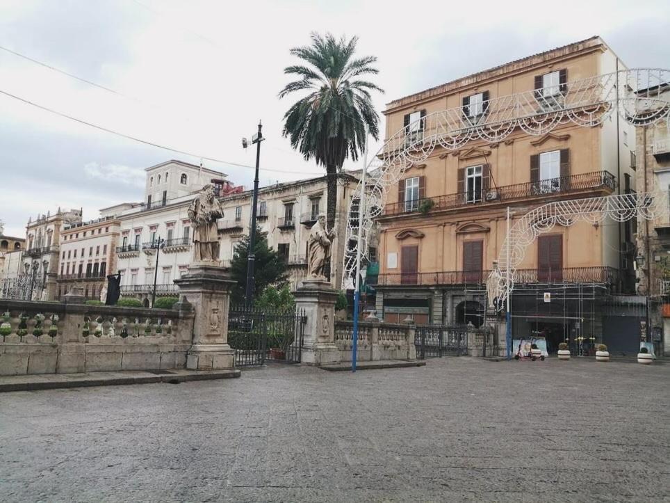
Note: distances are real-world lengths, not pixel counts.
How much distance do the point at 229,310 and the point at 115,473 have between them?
797 cm

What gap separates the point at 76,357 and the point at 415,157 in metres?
14.6

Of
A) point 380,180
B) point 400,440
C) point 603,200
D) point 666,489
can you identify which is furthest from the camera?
point 603,200

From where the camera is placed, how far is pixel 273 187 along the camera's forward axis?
45312 mm

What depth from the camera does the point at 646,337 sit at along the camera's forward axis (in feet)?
84.6

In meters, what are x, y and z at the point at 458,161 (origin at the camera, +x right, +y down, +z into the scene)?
(7.80, -5.67, 34.53)

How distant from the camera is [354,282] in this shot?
20734 mm

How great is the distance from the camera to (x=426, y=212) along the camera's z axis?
34.8 m

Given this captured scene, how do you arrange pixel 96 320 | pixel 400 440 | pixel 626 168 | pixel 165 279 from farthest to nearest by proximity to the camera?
1. pixel 165 279
2. pixel 626 168
3. pixel 96 320
4. pixel 400 440

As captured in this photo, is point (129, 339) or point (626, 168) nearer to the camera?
point (129, 339)

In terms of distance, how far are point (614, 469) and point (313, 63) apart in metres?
26.7

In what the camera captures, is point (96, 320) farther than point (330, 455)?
Yes

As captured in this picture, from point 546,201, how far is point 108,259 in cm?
5232

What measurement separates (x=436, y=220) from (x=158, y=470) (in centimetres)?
3154

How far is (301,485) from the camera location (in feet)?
14.1

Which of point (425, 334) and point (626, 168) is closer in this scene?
point (425, 334)

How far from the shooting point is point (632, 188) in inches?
1238

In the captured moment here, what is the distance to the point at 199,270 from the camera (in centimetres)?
1166

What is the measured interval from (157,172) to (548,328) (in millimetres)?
50686

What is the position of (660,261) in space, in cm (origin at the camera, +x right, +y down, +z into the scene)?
(1558, 47, 2616)

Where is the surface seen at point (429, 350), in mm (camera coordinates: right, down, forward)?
(3845, 4030, 22312)

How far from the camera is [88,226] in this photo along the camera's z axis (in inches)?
2763

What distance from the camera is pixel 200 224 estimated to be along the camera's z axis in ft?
39.2
